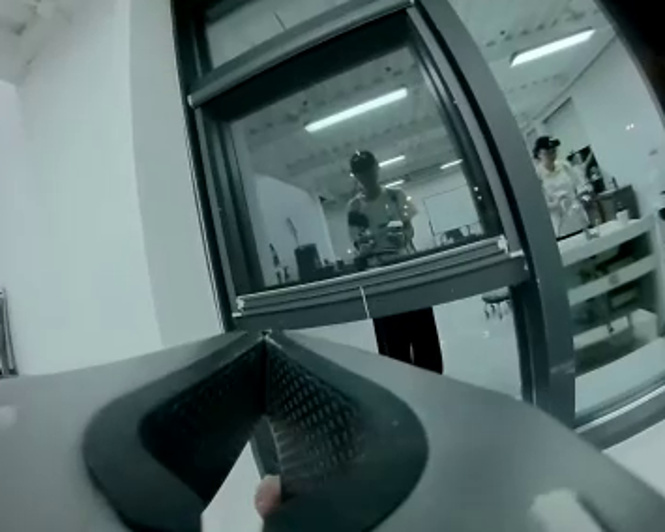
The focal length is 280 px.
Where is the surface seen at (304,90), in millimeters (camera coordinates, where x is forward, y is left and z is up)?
(737, 68, 519)

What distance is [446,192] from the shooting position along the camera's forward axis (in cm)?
67.8

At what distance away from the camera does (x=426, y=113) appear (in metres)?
0.670

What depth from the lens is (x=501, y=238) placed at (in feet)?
2.019

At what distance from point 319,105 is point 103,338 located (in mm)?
917

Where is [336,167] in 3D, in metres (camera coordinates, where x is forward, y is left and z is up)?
(0.757, -0.016, 0.270)

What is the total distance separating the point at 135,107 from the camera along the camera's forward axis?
555mm

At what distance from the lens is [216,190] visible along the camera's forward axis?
78.1 centimetres

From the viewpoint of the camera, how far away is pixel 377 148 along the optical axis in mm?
719

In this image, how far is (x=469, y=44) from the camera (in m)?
0.529

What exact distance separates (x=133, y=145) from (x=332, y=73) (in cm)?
59.2

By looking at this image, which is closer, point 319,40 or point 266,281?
point 319,40

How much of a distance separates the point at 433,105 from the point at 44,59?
1699 mm

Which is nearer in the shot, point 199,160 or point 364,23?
point 364,23

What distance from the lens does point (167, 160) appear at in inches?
26.25

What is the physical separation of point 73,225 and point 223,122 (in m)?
0.602

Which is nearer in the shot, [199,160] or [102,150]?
[102,150]

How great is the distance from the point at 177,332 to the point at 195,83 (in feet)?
2.556

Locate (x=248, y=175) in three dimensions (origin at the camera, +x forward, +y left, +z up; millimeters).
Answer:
(827, 262, 283)

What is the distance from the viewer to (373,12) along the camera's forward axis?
568mm

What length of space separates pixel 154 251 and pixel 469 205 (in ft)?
2.513
